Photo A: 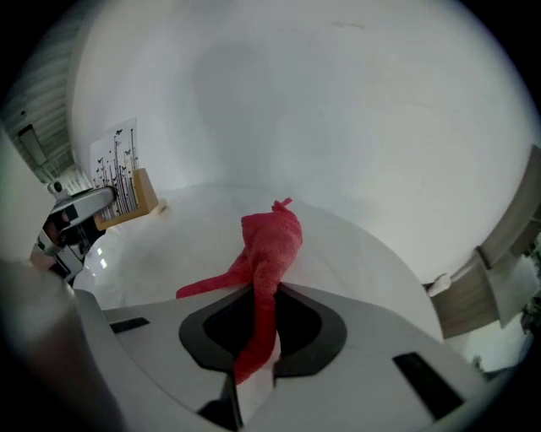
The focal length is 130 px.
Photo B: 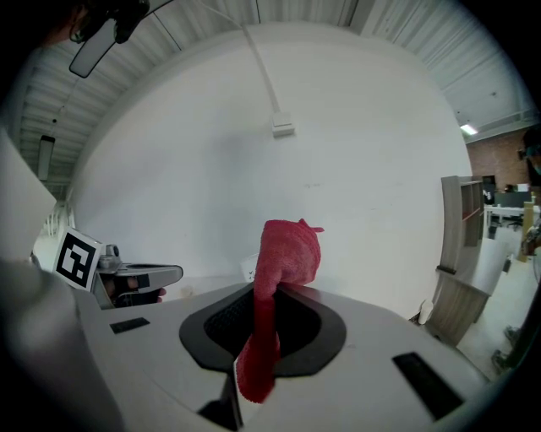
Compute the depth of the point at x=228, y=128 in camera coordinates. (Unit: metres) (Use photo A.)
0.251
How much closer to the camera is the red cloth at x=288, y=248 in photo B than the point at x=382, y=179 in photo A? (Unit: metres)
0.122
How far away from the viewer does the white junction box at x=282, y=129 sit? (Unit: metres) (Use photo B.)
0.407
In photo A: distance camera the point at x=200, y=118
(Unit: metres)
0.244
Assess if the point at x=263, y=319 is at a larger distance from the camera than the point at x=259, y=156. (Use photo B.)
no
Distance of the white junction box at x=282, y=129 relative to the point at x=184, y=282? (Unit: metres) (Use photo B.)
0.818
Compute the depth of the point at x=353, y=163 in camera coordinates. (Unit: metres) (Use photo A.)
0.231
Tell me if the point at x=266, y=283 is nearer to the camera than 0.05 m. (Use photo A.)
no
